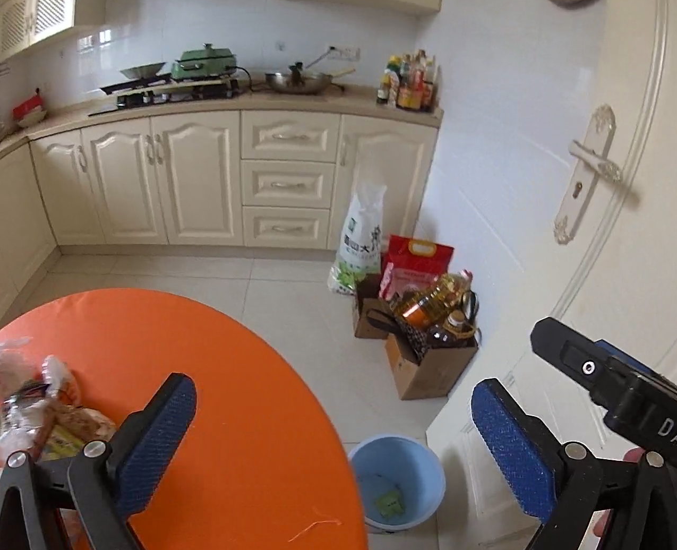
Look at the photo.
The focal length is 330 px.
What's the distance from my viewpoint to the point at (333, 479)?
30.0 cm
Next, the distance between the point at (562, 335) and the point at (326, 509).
26.9 cm
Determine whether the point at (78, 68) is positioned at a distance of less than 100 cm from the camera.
no
